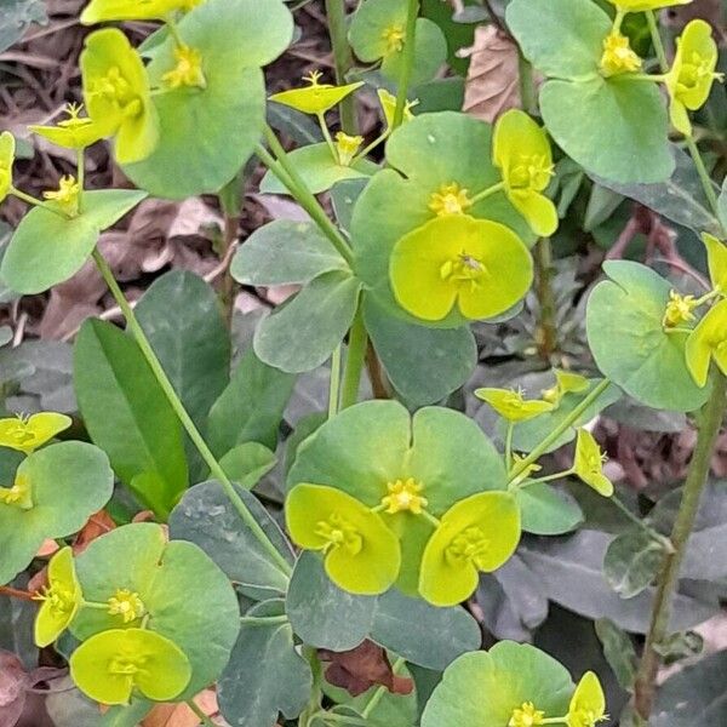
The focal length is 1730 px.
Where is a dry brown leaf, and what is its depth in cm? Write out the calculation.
Position in the image: (491, 75)
Opposite edges: (490, 122), (493, 26)
Size in the image = sqrt((493 - 490)^2 + (122 - 26)^2) = 96 px
Real size ≈ 1.9 cm
Distance = focal length * real size / size in the image = 1730 * 1.9 / 96 = 34.2 cm
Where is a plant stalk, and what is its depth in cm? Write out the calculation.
Position in the image: (680, 544)
Opposite edges: (639, 714), (721, 375)
Size in the image = sqrt((721 - 639)^2 + (714 - 375)^2) = 349 px
Real size ≈ 5.0 cm
Distance = focal length * real size / size in the image = 1730 * 5.0 / 349 = 24.8 cm
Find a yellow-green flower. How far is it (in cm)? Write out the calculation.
Position in the image: (459, 268)
Opposite edges: (389, 272), (532, 264)
Size in the image = sqrt((532 - 389)^2 + (272 - 264)^2) = 143 px
Real size ≈ 1.6 cm
Distance = focal length * real size / size in the image = 1730 * 1.6 / 143 = 19.4 cm
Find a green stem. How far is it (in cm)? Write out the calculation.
Position in the image: (184, 416)
Opposite edges: (92, 253), (286, 573)
Size in the image = sqrt((286 - 92)^2 + (573 - 253)^2) = 374 px
Real size ≈ 4.7 cm
Distance = focal length * real size / size in the image = 1730 * 4.7 / 374 = 21.7 cm
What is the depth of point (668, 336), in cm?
21.0
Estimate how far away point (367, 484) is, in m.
0.193
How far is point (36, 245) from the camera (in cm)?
20.7
